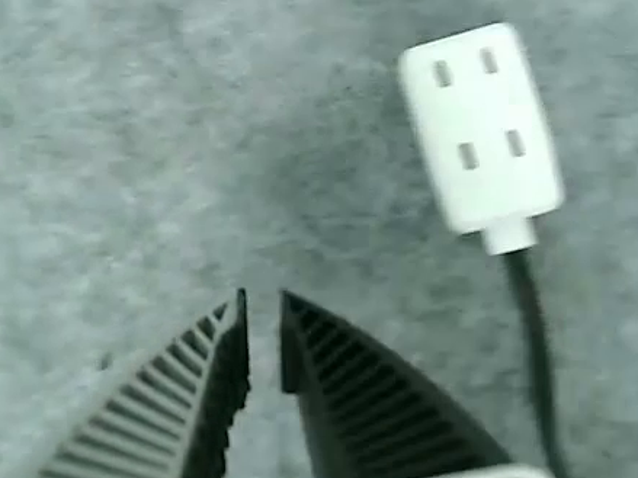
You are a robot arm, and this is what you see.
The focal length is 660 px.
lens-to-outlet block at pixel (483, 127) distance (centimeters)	15.0
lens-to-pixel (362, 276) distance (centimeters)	15.9
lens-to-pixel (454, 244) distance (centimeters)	15.9
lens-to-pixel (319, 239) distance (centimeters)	15.8
